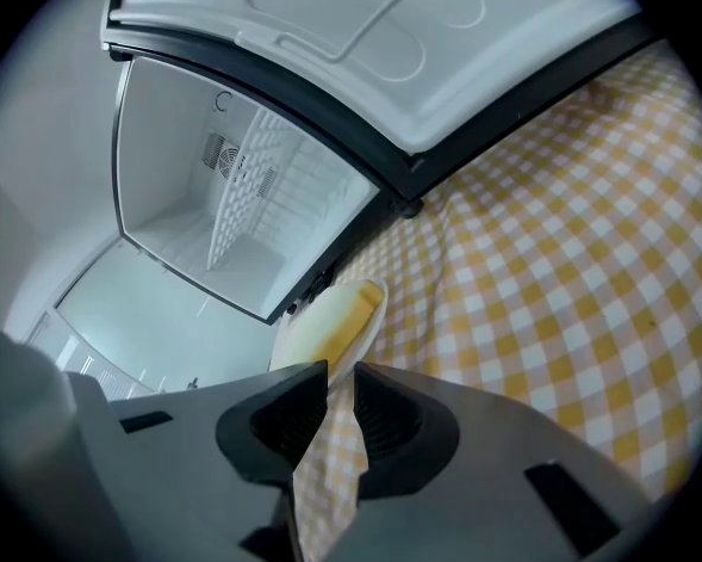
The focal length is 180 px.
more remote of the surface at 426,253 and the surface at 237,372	surface at 237,372
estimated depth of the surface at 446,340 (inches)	3.9
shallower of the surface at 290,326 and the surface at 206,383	surface at 290,326
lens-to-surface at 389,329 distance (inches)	5.7
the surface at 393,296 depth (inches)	6.3
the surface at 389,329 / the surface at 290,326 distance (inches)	13.1
